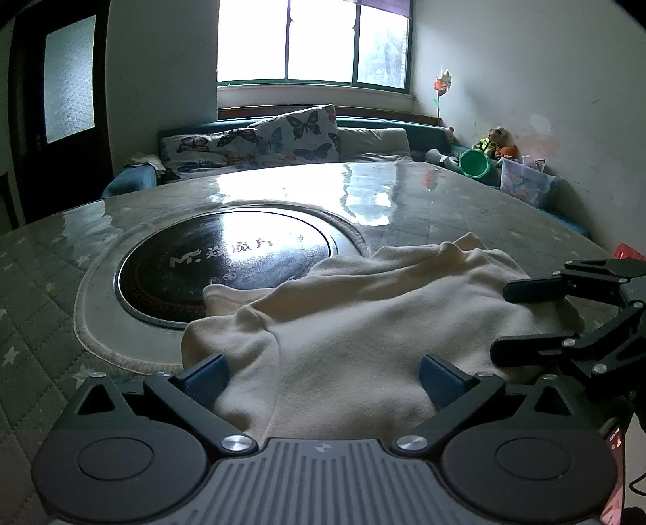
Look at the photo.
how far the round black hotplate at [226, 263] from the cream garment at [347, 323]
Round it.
About 17 centimetres.
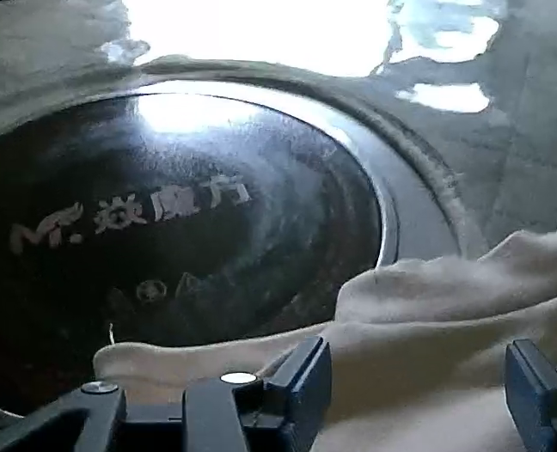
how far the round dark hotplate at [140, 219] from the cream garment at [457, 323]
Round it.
About 16 centimetres.
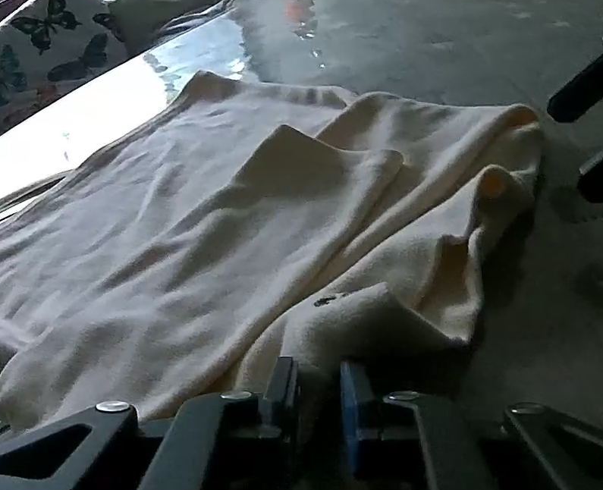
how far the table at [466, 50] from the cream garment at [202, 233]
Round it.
About 28 centimetres.
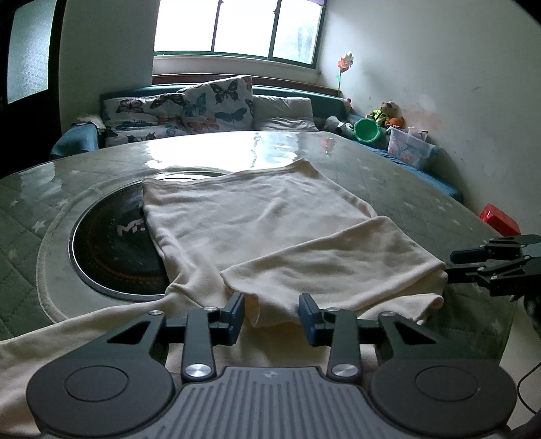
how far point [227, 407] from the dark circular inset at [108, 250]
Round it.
About 24 centimetres.
